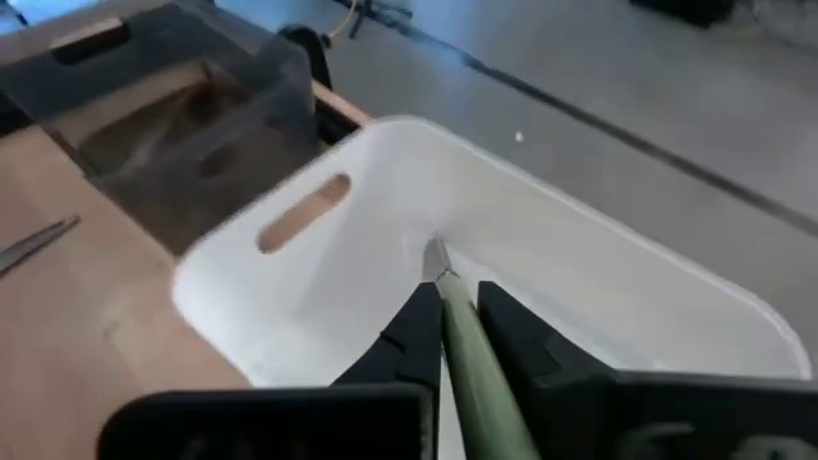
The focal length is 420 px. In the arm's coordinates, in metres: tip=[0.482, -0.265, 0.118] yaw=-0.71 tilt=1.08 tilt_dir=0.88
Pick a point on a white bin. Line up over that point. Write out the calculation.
White bin: at (382, 230)
Going straight down, the gripper lands at: (450, 426)
Offset right in the image ≈ -0.036 m
Offset up in the image ≈ 0.103 m
Image right, in the arm's axes = (cos(yaw), sin(yaw)) = (cos(-0.71), sin(-0.71)) = (0.758, -0.652)
Image up, in the arm's axes = (-sin(yaw), cos(yaw)) = (0.652, 0.758)
Move = offset right × image right + offset up × image up = -0.036 × (0.758, -0.652) + 0.103 × (0.652, 0.758) = (0.040, 0.102) m
Target = tip + move = (0.482, -0.265) + (0.040, 0.102) = (0.522, -0.163) m
Distance to move = √(0.040² + 0.102²) = 0.110 m
Lined up to begin with (within 0.02 m)? 0.110 ≥ 0.02, so no
